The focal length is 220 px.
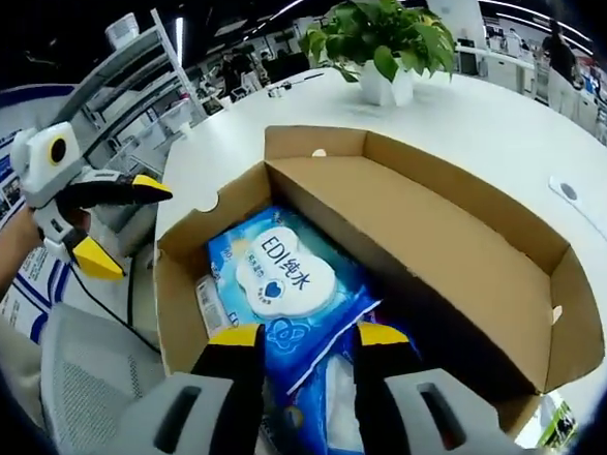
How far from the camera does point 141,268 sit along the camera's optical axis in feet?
5.614

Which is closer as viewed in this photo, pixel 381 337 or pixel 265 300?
pixel 381 337

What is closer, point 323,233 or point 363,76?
point 323,233

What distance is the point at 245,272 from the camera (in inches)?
7.81

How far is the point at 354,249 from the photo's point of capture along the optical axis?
0.474 ft

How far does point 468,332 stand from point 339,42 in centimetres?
50.9

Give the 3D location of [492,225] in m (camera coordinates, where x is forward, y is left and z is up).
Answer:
(0.157, -0.189, 0.002)

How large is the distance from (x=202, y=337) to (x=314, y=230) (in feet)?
0.483

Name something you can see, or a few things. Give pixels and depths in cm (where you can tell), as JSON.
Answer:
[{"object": "potted plant", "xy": [385, 35]}, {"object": "smaller blue soft pack", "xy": [333, 392], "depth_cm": 10.0}, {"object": "mesh chair", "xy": [84, 383]}, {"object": "green-black packet", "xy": [556, 422]}, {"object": "blue EDI wipes pack", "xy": [278, 273], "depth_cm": 18.3}]

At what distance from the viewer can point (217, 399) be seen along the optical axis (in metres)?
0.046

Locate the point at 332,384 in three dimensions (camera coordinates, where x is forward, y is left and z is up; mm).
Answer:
(105, -17, -93)

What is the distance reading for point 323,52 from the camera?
379 millimetres

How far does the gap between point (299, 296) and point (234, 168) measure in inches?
15.34

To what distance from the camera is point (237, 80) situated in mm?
4330

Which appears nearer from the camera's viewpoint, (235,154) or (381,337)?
(381,337)

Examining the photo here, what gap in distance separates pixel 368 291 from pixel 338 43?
0.475 m

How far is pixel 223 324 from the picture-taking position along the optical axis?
0.578 ft

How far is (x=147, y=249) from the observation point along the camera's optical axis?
186.6cm
